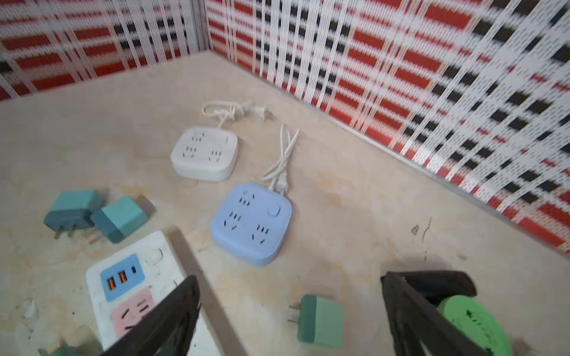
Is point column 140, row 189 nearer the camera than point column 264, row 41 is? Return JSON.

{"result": true}

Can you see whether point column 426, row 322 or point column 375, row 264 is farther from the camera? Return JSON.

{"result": "point column 375, row 264"}

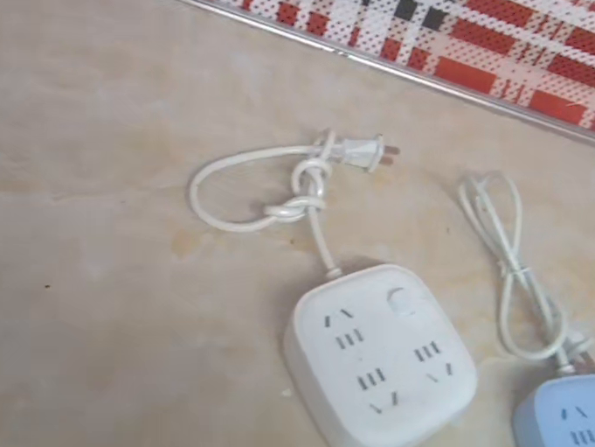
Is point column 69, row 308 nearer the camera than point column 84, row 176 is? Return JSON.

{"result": true}

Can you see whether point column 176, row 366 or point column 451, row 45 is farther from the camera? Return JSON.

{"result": "point column 451, row 45"}

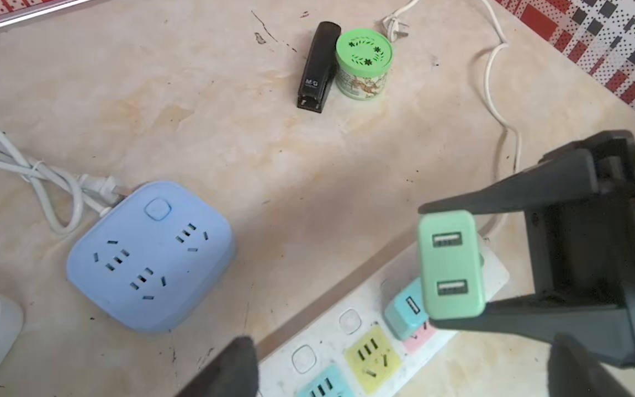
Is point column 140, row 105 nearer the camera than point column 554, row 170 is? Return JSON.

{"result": false}

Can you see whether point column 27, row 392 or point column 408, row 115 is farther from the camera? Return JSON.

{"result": "point column 408, row 115"}

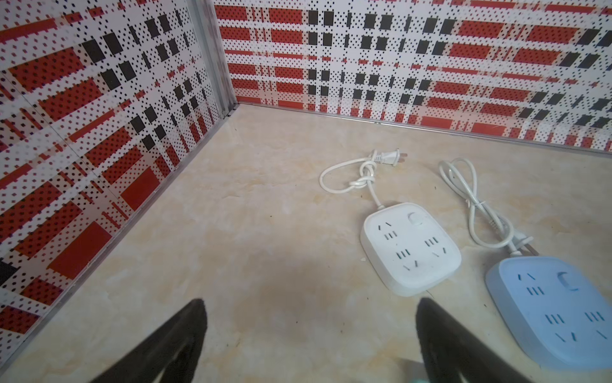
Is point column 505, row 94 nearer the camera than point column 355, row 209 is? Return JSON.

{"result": false}

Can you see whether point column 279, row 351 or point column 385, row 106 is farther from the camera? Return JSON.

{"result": "point column 385, row 106"}

